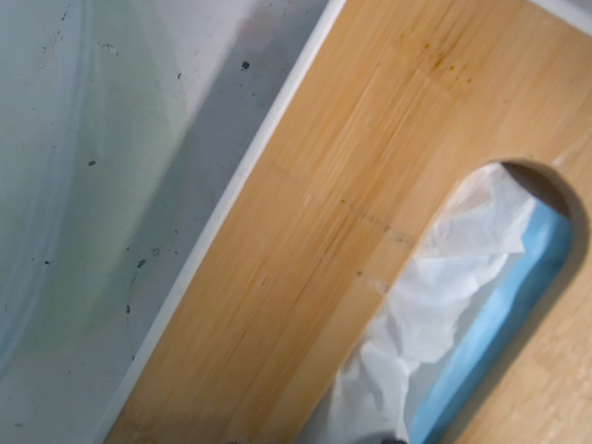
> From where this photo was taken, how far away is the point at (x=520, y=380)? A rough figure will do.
~9 centimetres.
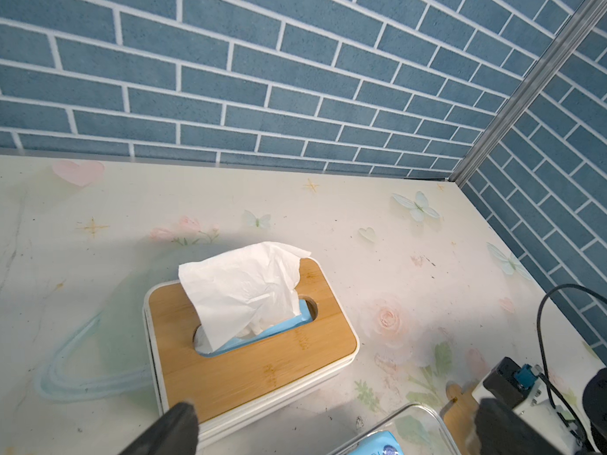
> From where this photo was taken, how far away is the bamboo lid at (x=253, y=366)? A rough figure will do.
~25 centimetres.
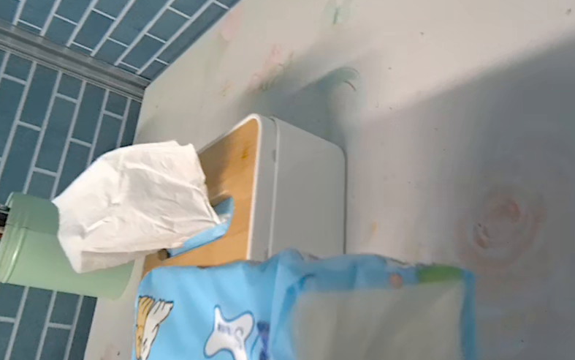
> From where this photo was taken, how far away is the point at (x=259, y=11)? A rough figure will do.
~56 centimetres.
